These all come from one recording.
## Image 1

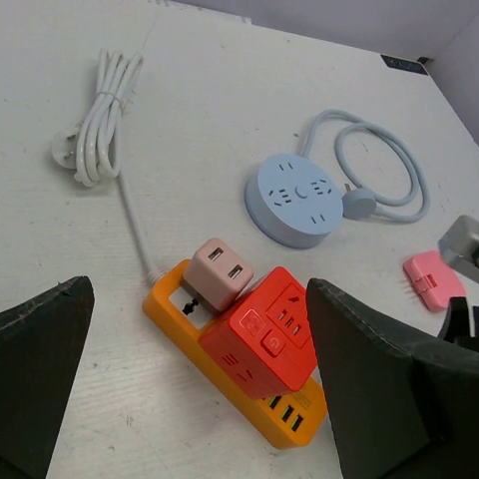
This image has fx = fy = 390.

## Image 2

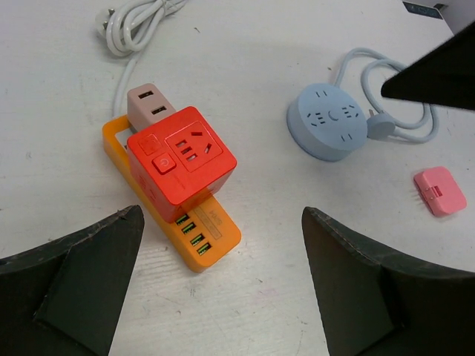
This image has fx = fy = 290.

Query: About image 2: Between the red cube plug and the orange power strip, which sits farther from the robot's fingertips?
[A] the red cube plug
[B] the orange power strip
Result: B
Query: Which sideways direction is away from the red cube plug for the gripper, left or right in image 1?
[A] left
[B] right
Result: A
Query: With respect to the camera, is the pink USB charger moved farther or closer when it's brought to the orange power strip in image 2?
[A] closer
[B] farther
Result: A
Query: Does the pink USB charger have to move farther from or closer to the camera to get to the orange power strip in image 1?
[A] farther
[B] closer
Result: B
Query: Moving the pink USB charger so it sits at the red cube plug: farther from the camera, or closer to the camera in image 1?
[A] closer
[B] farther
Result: A
